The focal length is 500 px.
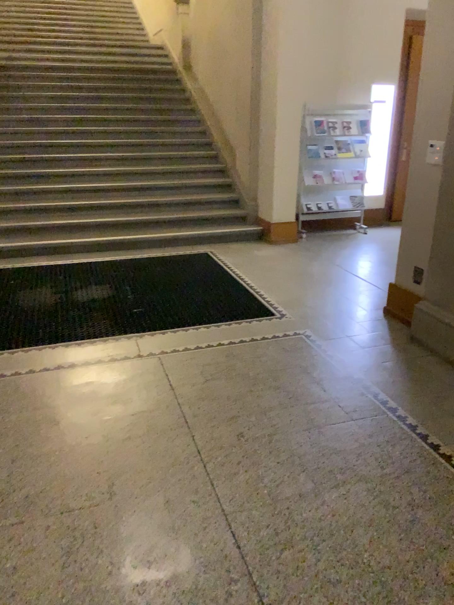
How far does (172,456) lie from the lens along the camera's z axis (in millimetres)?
2246

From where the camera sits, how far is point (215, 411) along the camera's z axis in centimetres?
258

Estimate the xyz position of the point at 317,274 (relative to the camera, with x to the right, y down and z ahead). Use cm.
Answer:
(87, -21, 479)

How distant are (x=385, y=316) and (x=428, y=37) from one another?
1.88 m

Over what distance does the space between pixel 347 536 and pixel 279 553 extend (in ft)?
0.87

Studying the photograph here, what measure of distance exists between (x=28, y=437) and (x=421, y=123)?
9.82 ft

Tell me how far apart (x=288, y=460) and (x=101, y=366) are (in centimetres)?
137

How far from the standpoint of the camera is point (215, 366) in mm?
3043

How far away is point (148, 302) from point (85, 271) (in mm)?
1118

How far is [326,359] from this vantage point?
10.3 feet

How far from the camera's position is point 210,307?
3.97 meters

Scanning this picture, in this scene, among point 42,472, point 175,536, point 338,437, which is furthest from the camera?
point 338,437

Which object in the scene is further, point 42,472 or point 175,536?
point 42,472

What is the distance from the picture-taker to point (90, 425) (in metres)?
2.46

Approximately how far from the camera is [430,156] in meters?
3.19

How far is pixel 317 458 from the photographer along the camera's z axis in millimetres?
2229

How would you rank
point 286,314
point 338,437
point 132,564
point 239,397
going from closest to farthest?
point 132,564 → point 338,437 → point 239,397 → point 286,314

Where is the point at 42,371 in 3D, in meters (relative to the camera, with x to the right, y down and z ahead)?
(-1.10, 0.45, 3.00)

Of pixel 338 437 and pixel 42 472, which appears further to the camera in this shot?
pixel 338 437

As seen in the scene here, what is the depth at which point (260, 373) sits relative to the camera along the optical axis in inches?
116

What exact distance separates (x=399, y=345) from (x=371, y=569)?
1.87m

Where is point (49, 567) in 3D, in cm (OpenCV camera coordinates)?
(-60, 92, 169)

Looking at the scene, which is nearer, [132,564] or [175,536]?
[132,564]
